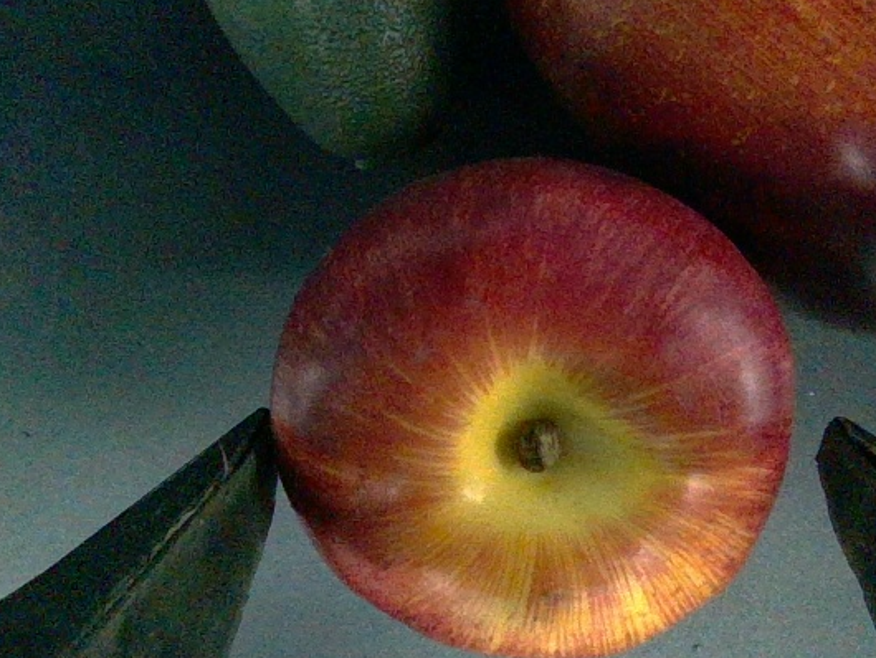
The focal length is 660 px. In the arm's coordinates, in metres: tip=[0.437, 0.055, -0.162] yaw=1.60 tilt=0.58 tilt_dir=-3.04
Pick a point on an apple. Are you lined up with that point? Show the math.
Apple: pixel (536, 407)
Going straight down, the gripper lands at: (545, 438)
Gap right in the picture ≈ -0.002 m
Gap up in the picture ≈ 0.007 m
Picture right, in the arm's axes = (cos(yaw), sin(yaw)) = (cos(1.60), sin(1.60)) = (-0.029, 1.000)
Picture up, in the arm's axes = (-sin(yaw), cos(yaw)) = (-1.000, -0.029)
Move = gap right × picture right + gap up × picture up = -0.002 × (-0.029, 1.000) + 0.007 × (-1.000, -0.029) = (-0.007, -0.002) m
Goal = tip + move = (0.437, 0.055) + (-0.007, -0.002) = (0.430, 0.053) m
Length of the move = √((-0.007)² + (-0.002)²) = 0.007 m
Lined up (within 0.02 m)? 0.007 < 0.02, so yes
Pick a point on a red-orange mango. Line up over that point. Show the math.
Red-orange mango: pixel (759, 70)
Going straight down, the gripper lands at: (545, 438)
Gap right in the picture ≈ 0.029 m
Gap up in the picture ≈ 0.052 m
Picture right, in the arm's axes = (cos(yaw), sin(yaw)) = (cos(1.60), sin(1.60)) = (-0.029, 1.000)
Picture up, in the arm's axes = (-sin(yaw), cos(yaw)) = (-1.000, -0.029)
Move = gap right × picture right + gap up × picture up = 0.029 × (-0.029, 1.000) + 0.052 × (-1.000, -0.029) = (-0.053, 0.027) m
Goal = tip + move = (0.437, 0.055) + (-0.053, 0.027) = (0.384, 0.082) m
Length of the move = √((-0.053)² + 0.027²) = 0.059 m
Lined up before the move (within 0.02 m)? 0.059 ≥ 0.02, so no
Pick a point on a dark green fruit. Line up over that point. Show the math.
Dark green fruit: pixel (321, 2)
Going straight down, the gripper lands at: (545, 438)
Gap right in the picture ≈ -0.034 m
Gap up in the picture ≈ 0.065 m
Picture right, in the arm's axes = (cos(yaw), sin(yaw)) = (cos(1.60), sin(1.60)) = (-0.029, 1.000)
Picture up, in the arm's axes = (-sin(yaw), cos(yaw)) = (-1.000, -0.029)
Move = gap right × picture right + gap up × picture up = -0.034 × (-0.029, 1.000) + 0.065 × (-1.000, -0.029) = (-0.064, -0.036) m
Goal = tip + move = (0.437, 0.055) + (-0.064, -0.036) = (0.373, 0.019) m
Length of the move = √((-0.064)² + (-0.036)²) = 0.073 m
Lined up before the move (within 0.02 m)? 0.073 ≥ 0.02, so no
